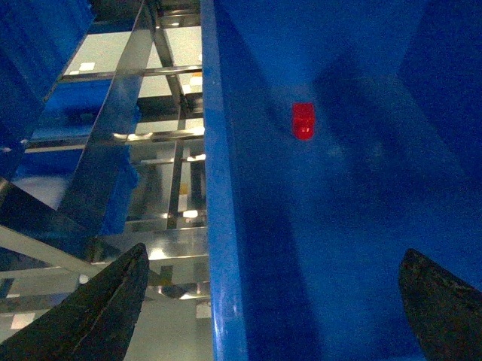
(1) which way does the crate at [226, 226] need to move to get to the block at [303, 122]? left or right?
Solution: right
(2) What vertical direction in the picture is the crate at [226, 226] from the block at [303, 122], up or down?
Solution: down
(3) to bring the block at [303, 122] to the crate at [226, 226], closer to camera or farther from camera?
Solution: closer
